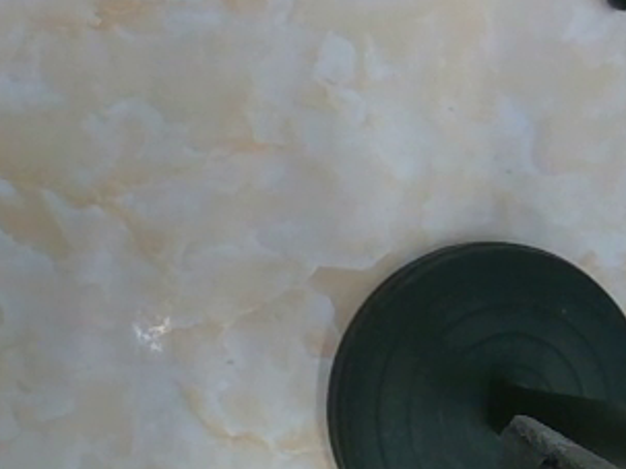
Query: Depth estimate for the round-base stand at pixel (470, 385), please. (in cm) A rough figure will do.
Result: ~29 cm
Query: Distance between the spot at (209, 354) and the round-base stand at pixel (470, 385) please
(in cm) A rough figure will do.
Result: ~8 cm
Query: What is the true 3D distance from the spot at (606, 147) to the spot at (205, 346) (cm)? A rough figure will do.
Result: ~16 cm
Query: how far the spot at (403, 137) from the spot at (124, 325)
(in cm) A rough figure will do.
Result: ~11 cm
